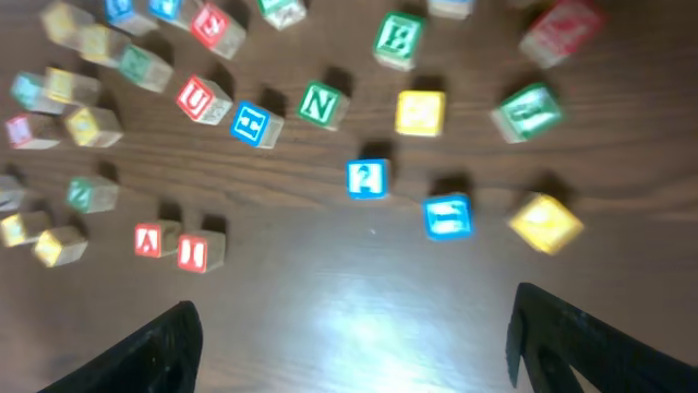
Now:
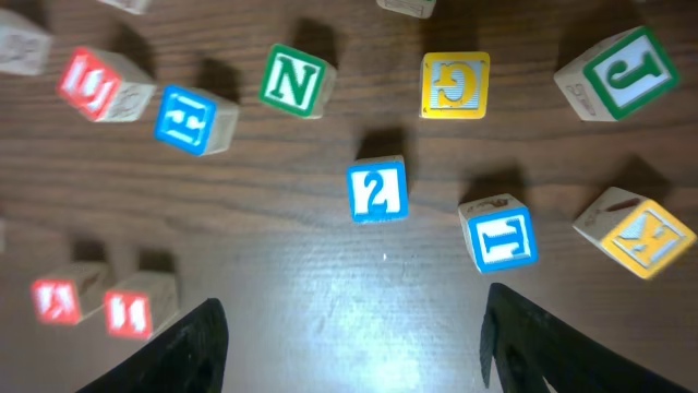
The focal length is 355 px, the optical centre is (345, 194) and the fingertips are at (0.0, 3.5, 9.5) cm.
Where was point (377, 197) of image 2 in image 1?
[365, 182]
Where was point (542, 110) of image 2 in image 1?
[482, 134]
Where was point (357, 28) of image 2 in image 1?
[364, 74]
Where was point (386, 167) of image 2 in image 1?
[374, 163]
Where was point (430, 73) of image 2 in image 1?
[403, 103]
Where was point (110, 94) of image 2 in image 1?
[206, 105]
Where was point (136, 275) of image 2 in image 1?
[199, 231]
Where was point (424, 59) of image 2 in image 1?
[400, 94]
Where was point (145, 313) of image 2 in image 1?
[203, 255]
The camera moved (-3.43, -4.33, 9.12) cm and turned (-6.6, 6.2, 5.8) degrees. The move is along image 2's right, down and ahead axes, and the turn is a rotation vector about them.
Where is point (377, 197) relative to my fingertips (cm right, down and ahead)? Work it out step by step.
In image 1: (365, 182)
Lens distortion: small
Without the rotation = (365, 182) rotated by (6.6, -6.2, -5.8) degrees = (323, 141)
Parallax in y = 141 − 197 = -56 px
Pixels from centre = 141 − 194 = -53 px
Depth = (focal length × move down − pixels from centre × move ahead) / parallax = (355 × (-4.33) − (-53) × 9.12) / (-56) = (-1537.15 − (-483.36)) / (-56) = -1053.79 / (-56) = 18.8 cm
Right of the camera = (x − centre x) × depth / focal length = (377 − 345) × 18.8 / 355 = 1.7 cm
Down from the camera = (y − centre y) × depth / focal length = (197 − 194) × 18.8 / 355 = 0.2 cm
From the fingertips = (right, down, depth) − fingertips = (1.7, 0.2, 18.8) − (0.0, 3.5, 9.5) = (1.7, -3.3, 9.3) cm
Would closing now pinch that exact spot? no
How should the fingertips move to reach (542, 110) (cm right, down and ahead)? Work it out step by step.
In image 1: (482, 134)
Lens distortion: small
Without the rotation = (482, 134) rotated by (6.6, -6.2, -5.8) degrees = (434, 82)
Parallax in x = 434 − 542 = -108 px
Pixels from centre = 434 − 345 = 89 px
Depth = (focal length × move right − pixels from centre × move ahead) / parallax = (355 × (-3.43) − 89 × 9.12) / (-108) = (-1217.65 − 811.68) / (-108) = -2029.33 / (-108) = 18.8 cm
Right of the camera = (x − centre x) × depth / focal length = (542 − 345) × 18.8 / 355 = 10.4 cm
Down from the camera = (y − centre y) × depth / focal length = (110 − 194) × 18.8 / 355 = -4.4 cm
From the fingertips = (right, down, depth) − fingertips = (10.4, -4.4, 18.8) − (0.0, 3.5, 9.5) = (10.4, -7.9, 9.3) cm
Would closing now pinch that exact spot? no
